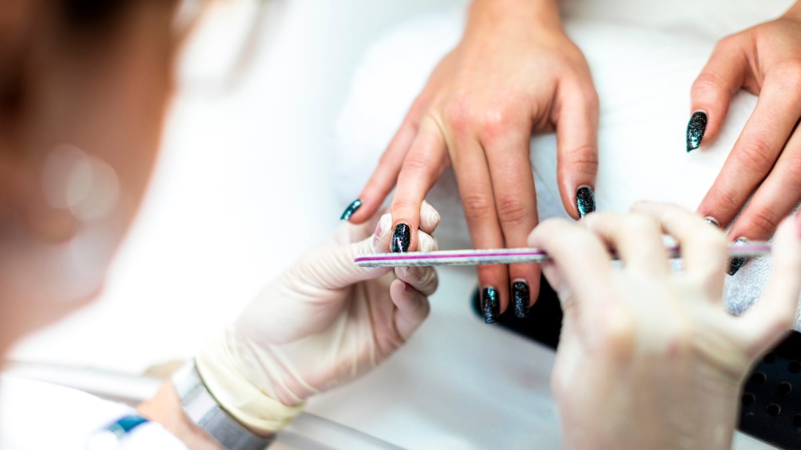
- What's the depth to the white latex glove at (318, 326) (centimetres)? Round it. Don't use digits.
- Thirty-nine centimetres.
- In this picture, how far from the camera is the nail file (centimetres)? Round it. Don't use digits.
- Twenty-seven centimetres.
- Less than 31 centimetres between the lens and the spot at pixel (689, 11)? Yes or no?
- No.
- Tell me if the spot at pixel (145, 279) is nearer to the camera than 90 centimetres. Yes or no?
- Yes.
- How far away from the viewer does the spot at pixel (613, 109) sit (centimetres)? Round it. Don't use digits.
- Thirty-six centimetres.
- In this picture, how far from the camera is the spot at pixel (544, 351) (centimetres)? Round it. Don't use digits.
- Thirty-nine centimetres.
